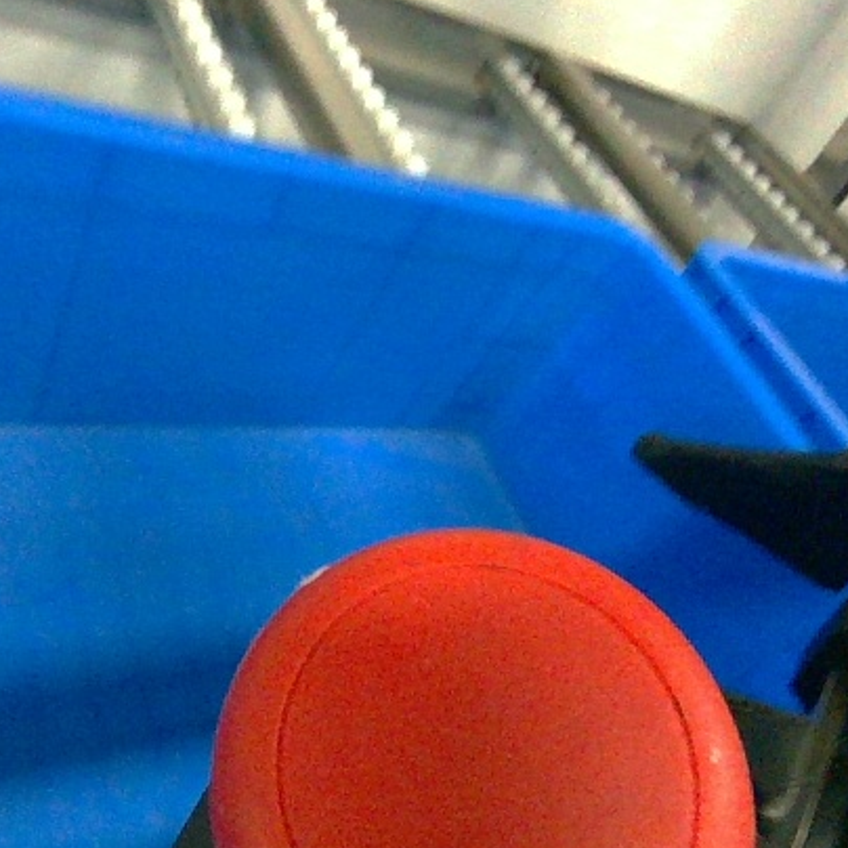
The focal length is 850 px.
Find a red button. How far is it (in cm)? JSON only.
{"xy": [483, 765], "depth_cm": 6.3}
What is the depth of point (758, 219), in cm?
103.2
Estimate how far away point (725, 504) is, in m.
0.28
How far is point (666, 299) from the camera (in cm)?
41.1
